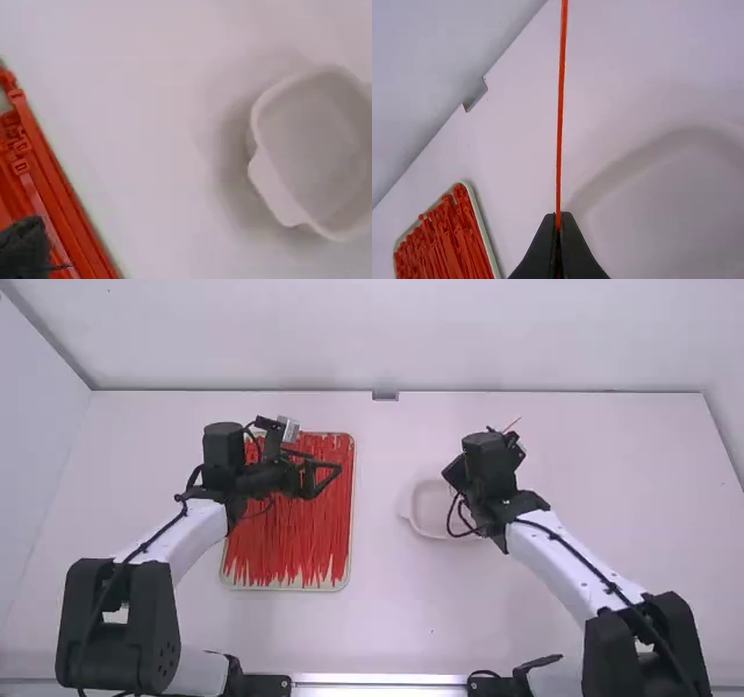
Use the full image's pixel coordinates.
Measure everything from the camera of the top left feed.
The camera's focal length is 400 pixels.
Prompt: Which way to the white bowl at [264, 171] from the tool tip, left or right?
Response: right

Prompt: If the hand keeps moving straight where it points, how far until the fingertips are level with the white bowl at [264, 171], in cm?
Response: 17.2 centimeters

